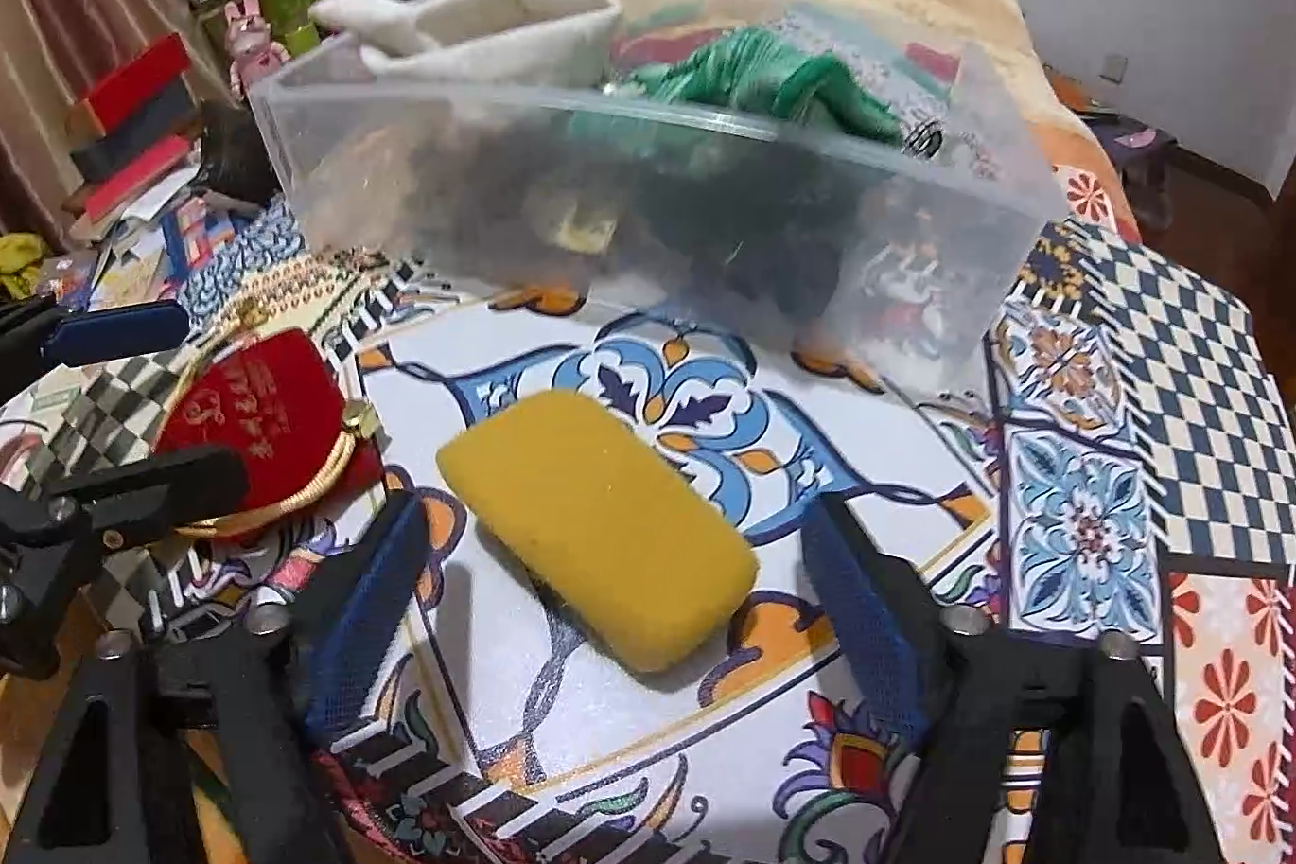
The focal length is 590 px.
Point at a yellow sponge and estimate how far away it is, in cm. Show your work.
Position in the image: (596, 527)
Endpoints: (538, 584), (660, 454)
Apparent size = √((660 − 538)² + (584 − 454)²) = 178 px
True size ≈ 3.6 cm
Depth = focal length × true size / apparent size = 590 × 3.6 / 178 = 11.9 cm
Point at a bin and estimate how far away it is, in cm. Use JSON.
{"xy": [657, 210], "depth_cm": 15.4}
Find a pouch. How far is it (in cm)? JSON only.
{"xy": [255, 418], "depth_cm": 14.4}
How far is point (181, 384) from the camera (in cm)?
17.5
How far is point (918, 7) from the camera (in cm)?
53.6
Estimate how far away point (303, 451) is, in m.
0.14
